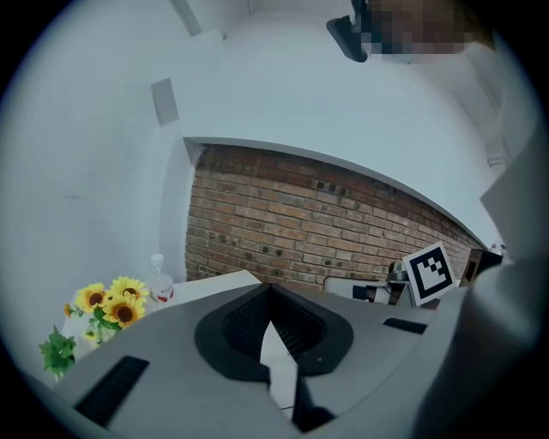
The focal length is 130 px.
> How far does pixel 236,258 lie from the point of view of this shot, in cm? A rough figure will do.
Approximately 72 cm.
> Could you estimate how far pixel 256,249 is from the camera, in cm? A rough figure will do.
71 cm, roughly.
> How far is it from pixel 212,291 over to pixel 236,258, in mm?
About 265 mm.
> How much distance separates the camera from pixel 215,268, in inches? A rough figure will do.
The depth is 29 in.
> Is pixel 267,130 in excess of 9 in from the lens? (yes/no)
yes
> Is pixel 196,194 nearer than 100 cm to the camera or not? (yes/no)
yes
